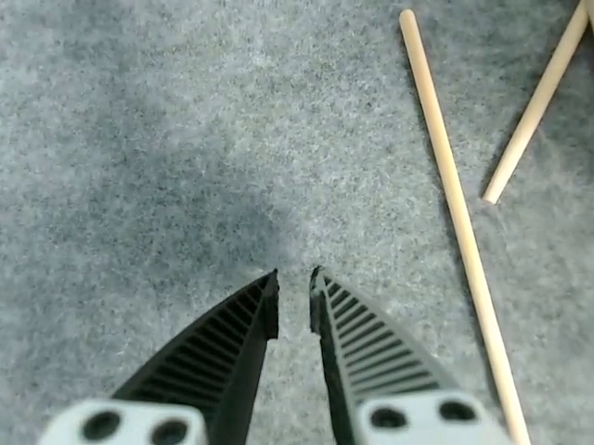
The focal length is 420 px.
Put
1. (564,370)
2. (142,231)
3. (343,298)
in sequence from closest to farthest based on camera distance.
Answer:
(343,298) < (564,370) < (142,231)

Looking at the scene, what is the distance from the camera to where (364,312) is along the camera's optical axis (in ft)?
0.35

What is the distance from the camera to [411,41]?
14.9 cm

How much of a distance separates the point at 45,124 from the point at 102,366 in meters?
0.10

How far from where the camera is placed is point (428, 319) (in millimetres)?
145

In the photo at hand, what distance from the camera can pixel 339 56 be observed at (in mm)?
154

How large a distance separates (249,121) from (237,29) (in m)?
0.04

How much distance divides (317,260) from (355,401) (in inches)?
3.03

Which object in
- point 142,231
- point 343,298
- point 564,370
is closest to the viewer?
point 343,298

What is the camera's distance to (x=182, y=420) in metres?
0.07

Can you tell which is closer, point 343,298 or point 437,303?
point 343,298

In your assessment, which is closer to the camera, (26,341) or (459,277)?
(459,277)

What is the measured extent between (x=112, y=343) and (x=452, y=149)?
0.15 m

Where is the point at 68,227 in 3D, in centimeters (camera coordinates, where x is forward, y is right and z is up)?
(16.9, -9.1, -0.2)

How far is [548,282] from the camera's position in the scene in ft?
0.46

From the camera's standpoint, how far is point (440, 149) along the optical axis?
0.15m

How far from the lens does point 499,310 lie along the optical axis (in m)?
0.14

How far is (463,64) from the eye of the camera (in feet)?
0.48

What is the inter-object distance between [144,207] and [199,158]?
0.03 meters

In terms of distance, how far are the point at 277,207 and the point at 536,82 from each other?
9.9cm

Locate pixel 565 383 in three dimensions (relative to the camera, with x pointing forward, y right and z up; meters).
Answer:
(0.137, 0.088, -0.053)

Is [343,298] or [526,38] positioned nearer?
[343,298]

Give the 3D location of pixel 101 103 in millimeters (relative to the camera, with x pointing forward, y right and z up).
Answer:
(169, -78, 48)
